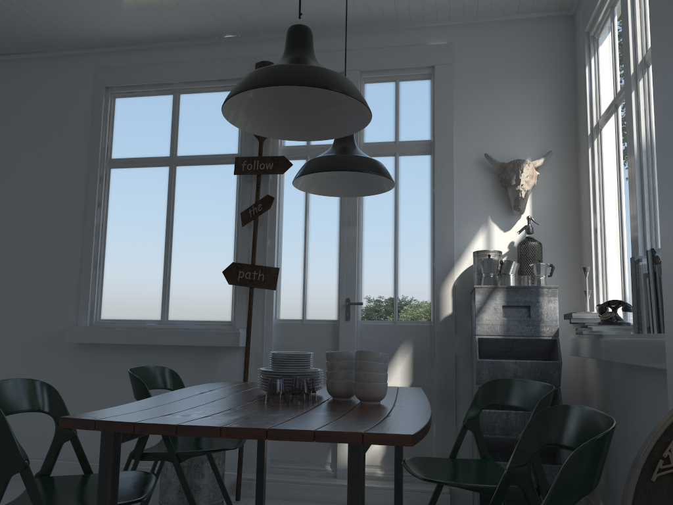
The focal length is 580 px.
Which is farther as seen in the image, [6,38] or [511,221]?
[6,38]

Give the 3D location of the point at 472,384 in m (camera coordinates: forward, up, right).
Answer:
(4.12, -0.86, 0.96)

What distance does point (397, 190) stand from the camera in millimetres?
4569

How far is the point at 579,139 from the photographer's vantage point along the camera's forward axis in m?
4.28

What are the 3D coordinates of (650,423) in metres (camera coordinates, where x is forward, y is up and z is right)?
(2.80, -0.77, 1.51)

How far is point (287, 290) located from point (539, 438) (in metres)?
2.91

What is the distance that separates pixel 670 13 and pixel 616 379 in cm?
207

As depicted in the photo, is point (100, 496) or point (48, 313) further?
point (48, 313)

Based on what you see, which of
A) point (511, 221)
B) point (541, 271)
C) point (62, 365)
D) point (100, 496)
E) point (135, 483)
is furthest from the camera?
point (62, 365)

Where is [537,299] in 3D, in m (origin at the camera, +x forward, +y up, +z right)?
(3.61, -0.23, 1.24)

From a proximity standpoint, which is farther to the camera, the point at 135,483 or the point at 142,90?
the point at 142,90

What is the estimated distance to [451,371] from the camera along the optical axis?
426 cm

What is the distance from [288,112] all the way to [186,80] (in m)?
2.55

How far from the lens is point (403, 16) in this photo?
14.9ft

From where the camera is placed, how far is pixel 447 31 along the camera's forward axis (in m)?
4.60

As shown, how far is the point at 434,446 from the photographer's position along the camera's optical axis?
13.9ft

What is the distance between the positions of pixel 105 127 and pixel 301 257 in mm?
2124

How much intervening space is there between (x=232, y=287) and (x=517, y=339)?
7.50ft

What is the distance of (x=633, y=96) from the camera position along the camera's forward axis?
3029 millimetres

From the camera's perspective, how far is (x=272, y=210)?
4.69 m

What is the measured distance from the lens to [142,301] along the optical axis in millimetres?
4864

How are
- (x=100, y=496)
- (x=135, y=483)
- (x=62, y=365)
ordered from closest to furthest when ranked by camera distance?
(x=100, y=496)
(x=135, y=483)
(x=62, y=365)

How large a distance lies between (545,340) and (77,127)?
13.8ft
